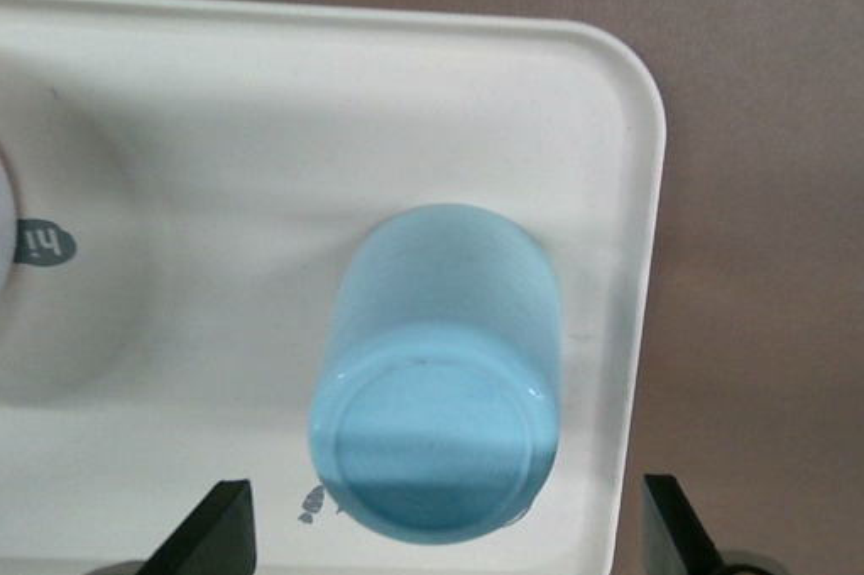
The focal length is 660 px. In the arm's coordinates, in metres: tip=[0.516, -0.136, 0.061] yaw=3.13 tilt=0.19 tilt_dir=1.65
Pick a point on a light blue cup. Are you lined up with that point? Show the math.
Light blue cup: at (437, 394)
Spot straight below the gripper: (451, 490)
Offset right in the image ≈ 0.000 m
Offset up in the image ≈ 0.036 m
Image right, in the arm's axes = (cos(yaw), sin(yaw)) = (cos(3.13), sin(3.13)) = (-1.000, 0.012)
Image up, in the arm's axes = (-sin(yaw), cos(yaw)) = (-0.012, -1.000)
Move = offset right · image right + offset up · image up = 0.000 · (-1.000, 0.012) + 0.036 · (-0.012, -1.000) = (0.000, -0.036) m
Target = tip + move = (0.516, -0.136) + (0.000, -0.036) = (0.516, -0.172) m
Length of the move = √(0.000² + (-0.036)²) = 0.036 m
Lined up (within 0.02 m)? 0.036 ≥ 0.02, so no
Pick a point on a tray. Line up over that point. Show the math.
Tray: at (207, 151)
Spot straight below the gripper: (451, 490)
Offset right in the image ≈ -0.076 m
Offset up in the image ≈ 0.079 m
Image right, in the arm's axes = (cos(yaw), sin(yaw)) = (cos(3.13), sin(3.13)) = (-1.000, 0.012)
Image up, in the arm's axes = (-sin(yaw), cos(yaw)) = (-0.012, -1.000)
Move = offset right · image right + offset up · image up = -0.076 · (-1.000, 0.012) + 0.079 · (-0.012, -1.000) = (0.075, -0.080) m
Target = tip + move = (0.516, -0.136) + (0.075, -0.080) = (0.591, -0.216) m
Length of the move = √(0.075² + (-0.080)²) = 0.110 m
Already lined up (within 0.02 m)? 0.110 ≥ 0.02, so no
